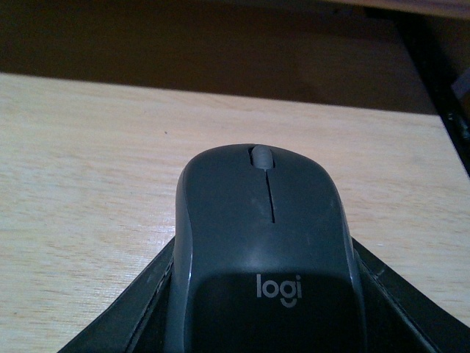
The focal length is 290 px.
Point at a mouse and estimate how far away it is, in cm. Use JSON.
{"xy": [266, 281], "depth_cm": 7.2}
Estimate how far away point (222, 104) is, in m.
0.165
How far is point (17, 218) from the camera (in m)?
0.119
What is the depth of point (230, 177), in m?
0.094
